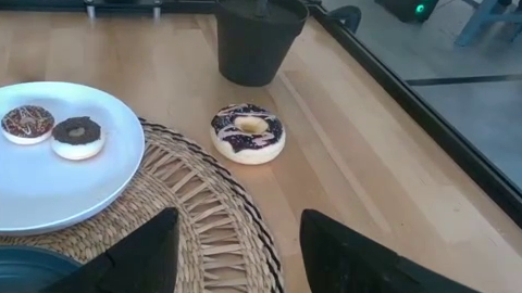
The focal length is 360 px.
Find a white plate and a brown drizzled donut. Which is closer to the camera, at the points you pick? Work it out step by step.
White plate: at (0, 187), depth ≈ 31.2 cm
Brown drizzled donut: at (27, 122), depth ≈ 34.7 cm
Depths: 31.2 < 34.7
Closer to the camera: white plate
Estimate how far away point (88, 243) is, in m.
0.289
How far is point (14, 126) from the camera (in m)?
0.340
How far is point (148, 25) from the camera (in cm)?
58.5
